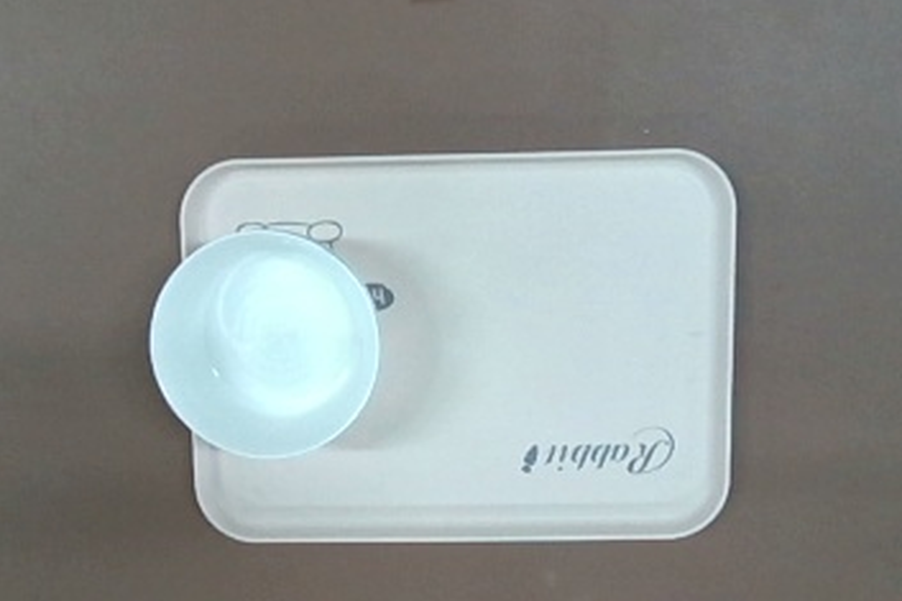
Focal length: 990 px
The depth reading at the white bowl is 54.8 cm.
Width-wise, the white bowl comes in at 11.7 cm.
